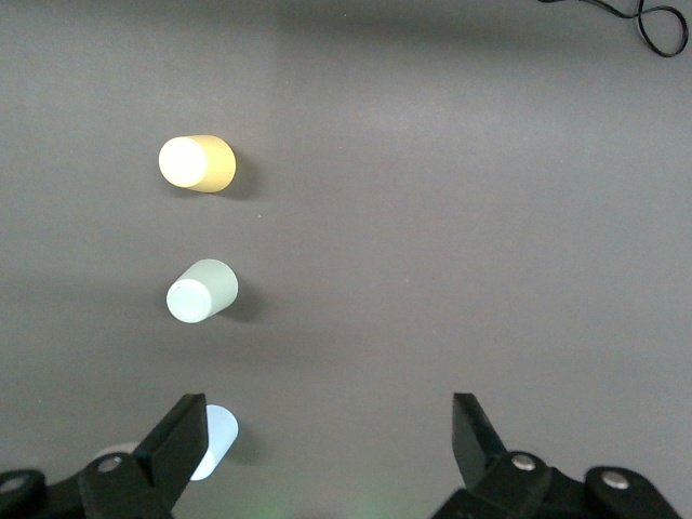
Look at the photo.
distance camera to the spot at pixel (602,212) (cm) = 57.2
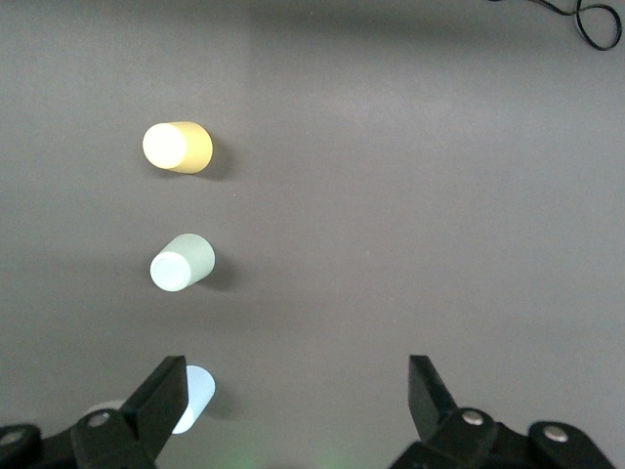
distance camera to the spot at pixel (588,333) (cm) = 61.8
